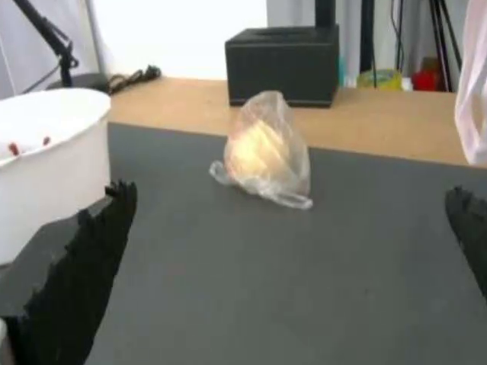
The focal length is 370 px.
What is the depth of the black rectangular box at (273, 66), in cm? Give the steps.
Actual size: about 21.1 cm
Edge pixels: (227, 66), (338, 66)
Size in the image = 338 - 227 = 111 px
Distance = focal length * actual size / size in the image = 370 * 21.1 / 111 = 70.3 cm
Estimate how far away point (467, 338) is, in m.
0.278
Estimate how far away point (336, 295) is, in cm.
32.9
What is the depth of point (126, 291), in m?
0.364
